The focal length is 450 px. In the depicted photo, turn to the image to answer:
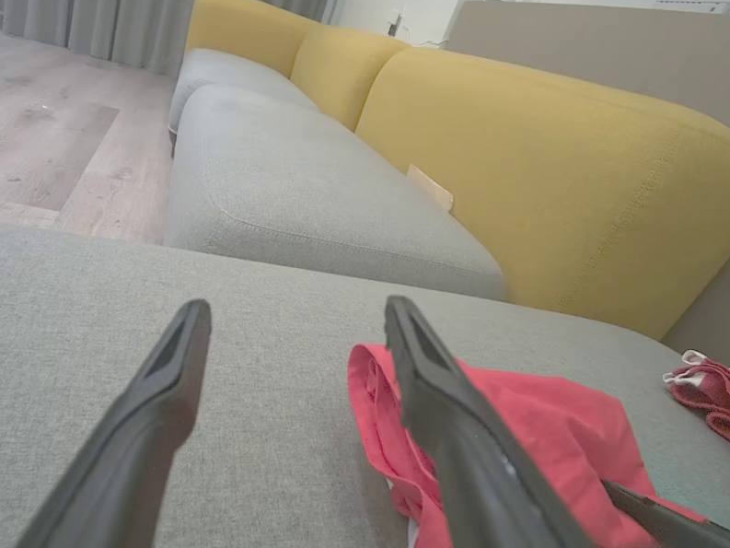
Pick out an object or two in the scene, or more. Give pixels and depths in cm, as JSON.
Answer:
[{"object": "yellow sofa backrest", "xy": [534, 151], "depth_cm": 90.8}]

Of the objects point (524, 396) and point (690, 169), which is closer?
point (524, 396)

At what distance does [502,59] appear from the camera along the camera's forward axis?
1.525 meters

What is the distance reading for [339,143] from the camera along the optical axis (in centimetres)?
114.3

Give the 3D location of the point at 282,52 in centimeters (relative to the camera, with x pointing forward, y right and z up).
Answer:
(257.7, -48.3, 130.1)

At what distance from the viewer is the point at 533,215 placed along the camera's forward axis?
880 mm

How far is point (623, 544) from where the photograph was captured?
257 millimetres

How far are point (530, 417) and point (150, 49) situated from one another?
370.8 centimetres

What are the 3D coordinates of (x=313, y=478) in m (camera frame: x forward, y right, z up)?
(0.231, -0.027, -0.106)

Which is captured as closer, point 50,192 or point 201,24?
point 50,192

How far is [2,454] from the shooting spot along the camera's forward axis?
0.173 meters

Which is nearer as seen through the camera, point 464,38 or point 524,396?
point 524,396

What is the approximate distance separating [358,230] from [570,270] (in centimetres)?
37.1

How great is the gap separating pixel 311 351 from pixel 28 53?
10.239 feet

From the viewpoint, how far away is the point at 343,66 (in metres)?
1.819

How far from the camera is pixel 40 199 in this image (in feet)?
3.463

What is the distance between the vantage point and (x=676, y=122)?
2.420 ft

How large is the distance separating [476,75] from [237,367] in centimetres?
107.4
